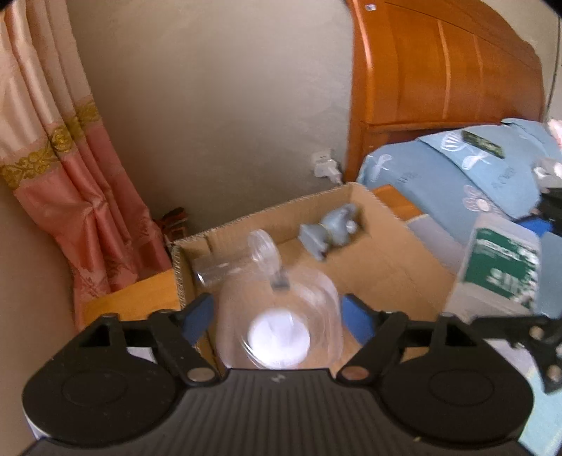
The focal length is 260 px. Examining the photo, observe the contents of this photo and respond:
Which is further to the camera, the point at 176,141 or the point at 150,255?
the point at 176,141

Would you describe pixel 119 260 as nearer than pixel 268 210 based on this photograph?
No

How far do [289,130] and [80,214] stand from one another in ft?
2.216

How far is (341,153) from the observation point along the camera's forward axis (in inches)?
37.84

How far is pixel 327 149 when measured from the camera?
0.936 meters

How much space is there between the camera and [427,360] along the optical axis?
0.197 feet

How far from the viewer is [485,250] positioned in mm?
131

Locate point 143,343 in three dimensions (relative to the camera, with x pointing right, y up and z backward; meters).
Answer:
(-0.051, -0.041, -0.085)

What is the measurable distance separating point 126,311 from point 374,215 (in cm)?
35.4

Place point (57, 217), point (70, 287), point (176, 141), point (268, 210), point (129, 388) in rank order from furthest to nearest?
point (176, 141) → point (70, 287) → point (57, 217) → point (268, 210) → point (129, 388)

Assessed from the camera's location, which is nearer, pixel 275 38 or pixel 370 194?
pixel 370 194

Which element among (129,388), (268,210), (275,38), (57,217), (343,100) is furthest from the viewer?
(343,100)

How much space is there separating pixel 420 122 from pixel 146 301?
89.9 centimetres

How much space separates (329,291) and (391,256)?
0.317 feet

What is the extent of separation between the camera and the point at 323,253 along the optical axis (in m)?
0.331

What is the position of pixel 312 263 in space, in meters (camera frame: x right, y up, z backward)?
(0.043, -0.035, -0.327)

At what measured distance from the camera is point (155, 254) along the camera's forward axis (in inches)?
25.94

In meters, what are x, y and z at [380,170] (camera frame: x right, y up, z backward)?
(0.296, 0.191, -0.702)

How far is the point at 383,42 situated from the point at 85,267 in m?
0.951

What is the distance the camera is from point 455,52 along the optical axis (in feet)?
1.972

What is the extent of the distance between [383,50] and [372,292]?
2.168 feet

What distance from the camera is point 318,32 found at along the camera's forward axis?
0.614 m

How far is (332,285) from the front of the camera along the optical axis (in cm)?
30.3
